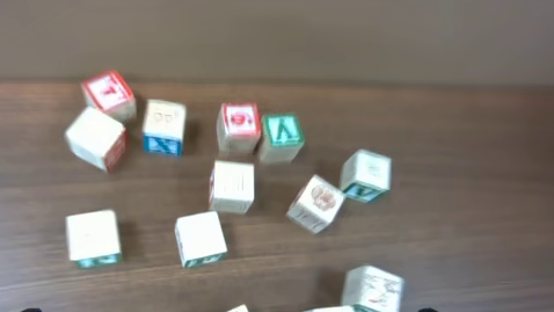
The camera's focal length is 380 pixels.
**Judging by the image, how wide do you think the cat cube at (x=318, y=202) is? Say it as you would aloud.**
Three centimetres

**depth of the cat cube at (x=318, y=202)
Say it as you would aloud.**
Twenty-nine centimetres

